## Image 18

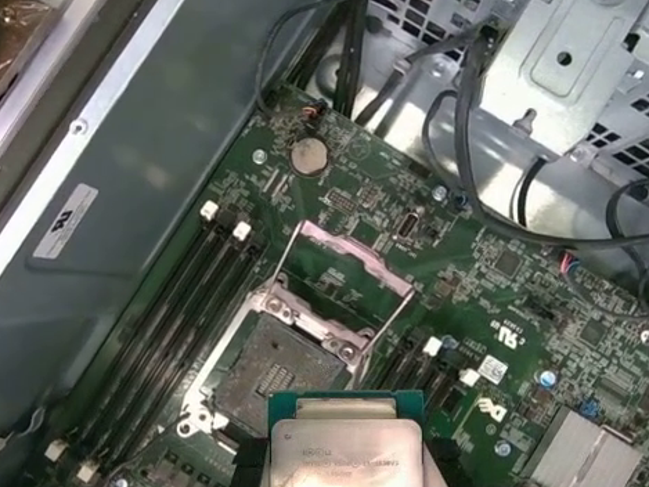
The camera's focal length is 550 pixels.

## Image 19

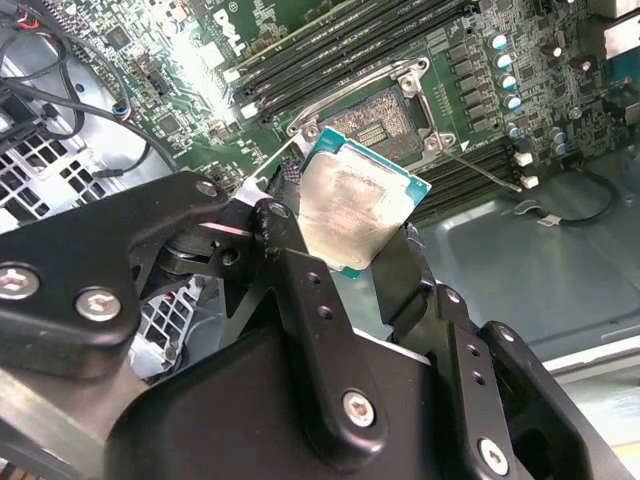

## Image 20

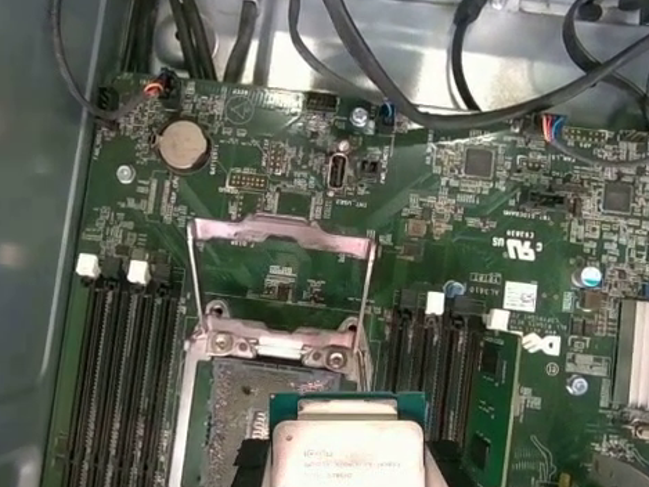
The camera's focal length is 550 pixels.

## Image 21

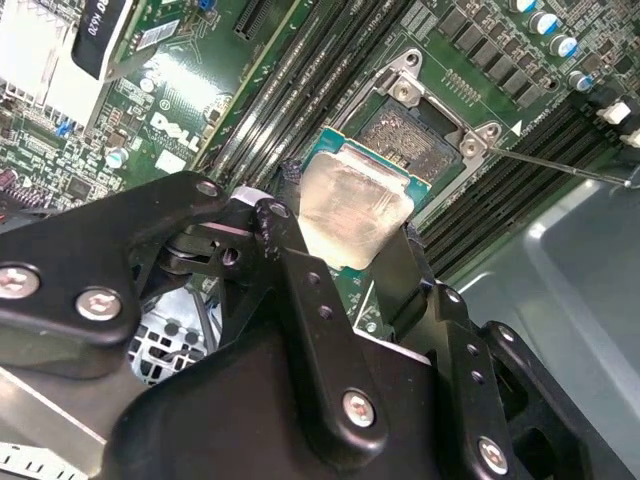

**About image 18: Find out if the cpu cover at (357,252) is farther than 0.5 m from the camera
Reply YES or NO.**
NO

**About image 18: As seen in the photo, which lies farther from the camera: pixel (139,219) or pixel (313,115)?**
Pixel (313,115)

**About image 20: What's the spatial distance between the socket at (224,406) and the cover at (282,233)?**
0.073 m

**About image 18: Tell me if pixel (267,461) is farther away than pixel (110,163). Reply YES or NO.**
NO

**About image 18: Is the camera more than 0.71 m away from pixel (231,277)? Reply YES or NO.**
NO

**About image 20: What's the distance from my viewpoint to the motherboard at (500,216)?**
0.227 m

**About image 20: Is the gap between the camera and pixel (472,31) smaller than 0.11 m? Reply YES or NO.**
NO

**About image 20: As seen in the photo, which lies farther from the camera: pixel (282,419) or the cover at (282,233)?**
The cover at (282,233)

